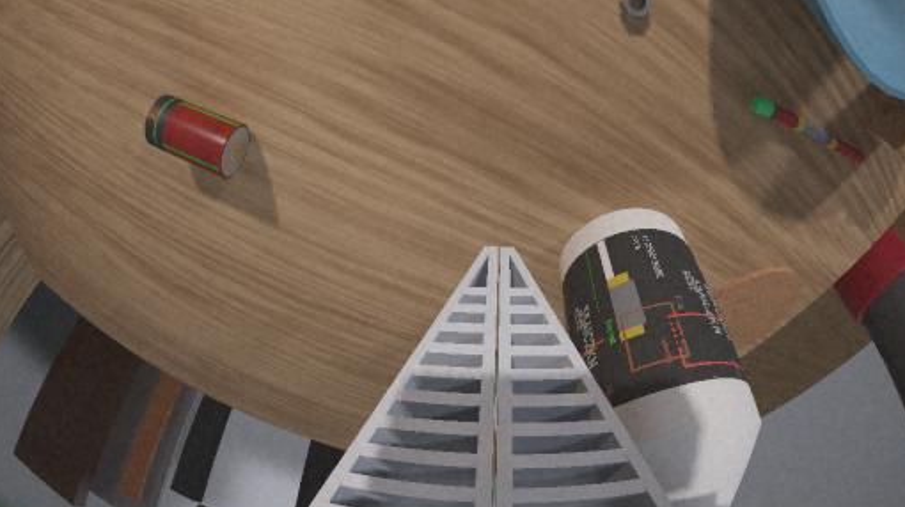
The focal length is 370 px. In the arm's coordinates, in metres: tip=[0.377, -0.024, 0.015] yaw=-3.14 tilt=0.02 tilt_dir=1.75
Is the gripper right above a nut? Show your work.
Nut: at (643, 2)
Where the gripper would land: (500, 167)
Error right in the image: about 0.048 m
Error up in the image: about 0.073 m
Image right, in the arm's axes = (cos(yaw), sin(yaw)) = (cos(-3.14), sin(-3.14)) = (-1.000, -0.002)
Image up, in the arm's axes = (-sin(yaw), cos(yaw)) = (0.002, -1.000)
Move = error right * image right + error up * image up = 0.048 * (-1.000, -0.002) + 0.073 * (0.002, -1.000) = (-0.048, -0.073) m
Goal = tip + move = (0.377, -0.024) + (-0.048, -0.073) = (0.329, -0.097) m
Distance to move = sqrt((-0.048)^2 + (-0.073)^2) = 0.087 m
Lined up (within 0.02 m)? 0.087 >= 0.02, so no
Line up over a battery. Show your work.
Battery: at (197, 135)
Where the gripper would land: (500, 167)
Error right in the image: about -0.129 m
Error up in the image: about 0.031 m
Image right, in the arm's axes = (cos(yaw), sin(yaw)) = (cos(-3.14), sin(-3.14)) = (-1.000, -0.002)
Image up, in the arm's axes = (-sin(yaw), cos(yaw)) = (0.002, -1.000)
Move = error right * image right + error up * image up = -0.129 * (-1.000, -0.002) + 0.031 * (0.002, -1.000) = (0.129, -0.031) m
Goal = tip + move = (0.377, -0.024) + (0.129, -0.031) = (0.506, -0.055) m
Distance to move = sqrt(0.129^2 + (-0.031)^2) = 0.133 m
Lined up to begin with (within 0.02 m)? 0.133 >= 0.02, so no
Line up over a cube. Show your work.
Cube: at (902, 126)
Where the gripper would land: (500, 167)
Error right in the image: about 0.196 m
Error up in the image: about 0.057 m
Image right, in the arm's axes = (cos(yaw), sin(yaw)) = (cos(-3.14), sin(-3.14)) = (-1.000, -0.002)
Image up, in the arm's axes = (-sin(yaw), cos(yaw)) = (0.002, -1.000)
Move = error right * image right + error up * image up = 0.196 * (-1.000, -0.002) + 0.057 * (0.002, -1.000) = (-0.196, -0.057) m
Goal = tip + move = (0.377, -0.024) + (-0.196, -0.057) = (0.181, -0.081) m
Distance to move = sqrt((-0.196)^2 + (-0.057)^2) = 0.204 m
Lined up to begin with (within 0.02 m)? 0.204 >= 0.02, so no
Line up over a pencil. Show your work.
Pencil: at (804, 128)
Where the gripper would land: (500, 167)
Error right in the image: about 0.141 m
Error up in the image: about 0.036 m
Image right, in the arm's axes = (cos(yaw), sin(yaw)) = (cos(-3.14), sin(-3.14)) = (-1.000, -0.002)
Image up, in the arm's axes = (-sin(yaw), cos(yaw)) = (0.002, -1.000)
Move = error right * image right + error up * image up = 0.141 * (-1.000, -0.002) + 0.036 * (0.002, -1.000) = (-0.141, -0.036) m
Goal = tip + move = (0.377, -0.024) + (-0.141, -0.036) = (0.236, -0.060) m
Distance to move = sqrt((-0.141)^2 + (-0.036)^2) = 0.146 m
Lined up to begin with (within 0.02 m)? 0.146 >= 0.02, so no
